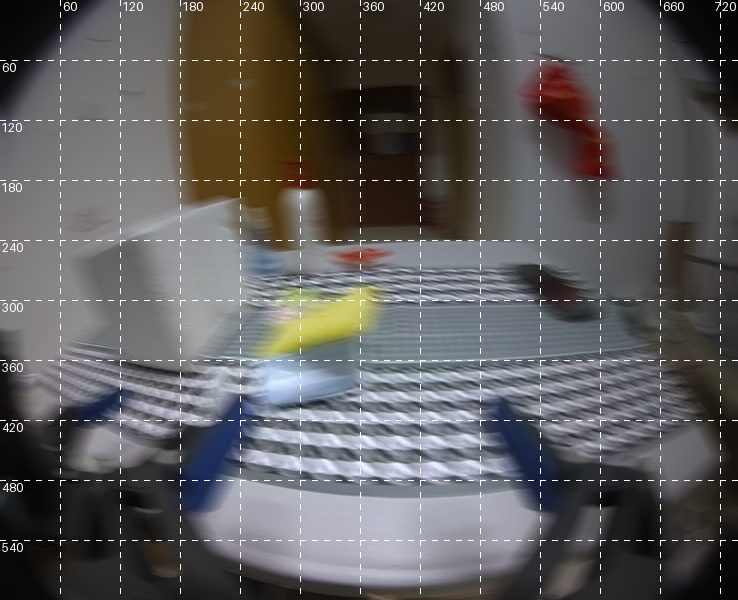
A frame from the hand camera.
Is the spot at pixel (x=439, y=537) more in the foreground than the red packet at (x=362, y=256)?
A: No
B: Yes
B: Yes
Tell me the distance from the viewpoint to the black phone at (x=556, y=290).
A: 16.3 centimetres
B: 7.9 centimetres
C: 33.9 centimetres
C: 33.9 centimetres
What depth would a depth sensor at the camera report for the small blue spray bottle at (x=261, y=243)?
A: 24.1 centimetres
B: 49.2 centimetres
B: 49.2 centimetres
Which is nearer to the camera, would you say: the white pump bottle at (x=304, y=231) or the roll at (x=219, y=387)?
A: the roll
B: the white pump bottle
A: the roll
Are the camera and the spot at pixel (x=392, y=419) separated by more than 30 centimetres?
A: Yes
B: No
B: No
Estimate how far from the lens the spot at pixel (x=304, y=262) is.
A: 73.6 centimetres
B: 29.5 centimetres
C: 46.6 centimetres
C: 46.6 centimetres
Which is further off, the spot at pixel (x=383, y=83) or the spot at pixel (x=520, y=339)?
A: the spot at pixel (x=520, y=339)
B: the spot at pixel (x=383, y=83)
B: the spot at pixel (x=383, y=83)
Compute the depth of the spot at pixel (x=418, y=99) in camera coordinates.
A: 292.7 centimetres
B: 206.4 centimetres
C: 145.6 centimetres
A: 292.7 centimetres
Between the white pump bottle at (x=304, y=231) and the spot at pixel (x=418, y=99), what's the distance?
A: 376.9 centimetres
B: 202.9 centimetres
A: 376.9 centimetres
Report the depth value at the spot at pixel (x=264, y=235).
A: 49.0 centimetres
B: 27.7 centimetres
A: 49.0 centimetres
